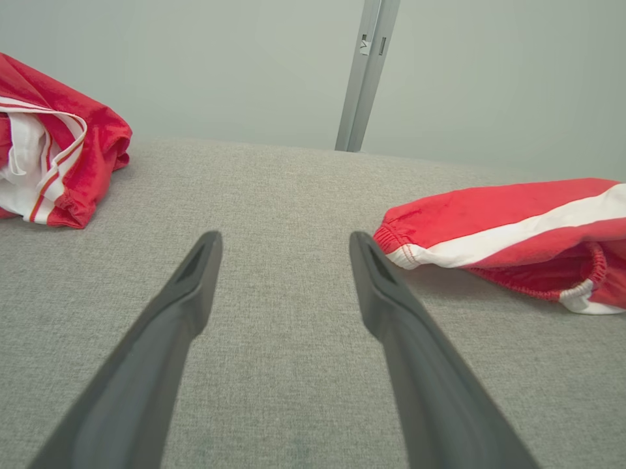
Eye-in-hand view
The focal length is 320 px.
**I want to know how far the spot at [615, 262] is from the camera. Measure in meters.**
About 0.264 m

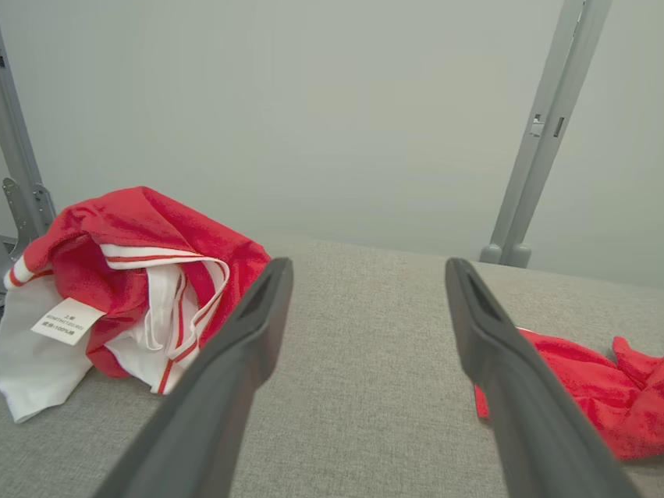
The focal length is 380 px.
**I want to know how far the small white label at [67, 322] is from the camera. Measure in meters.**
About 0.229 m

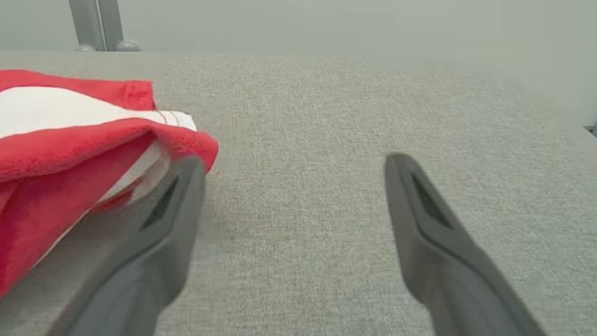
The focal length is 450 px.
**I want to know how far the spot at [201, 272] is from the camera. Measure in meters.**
About 0.222 m

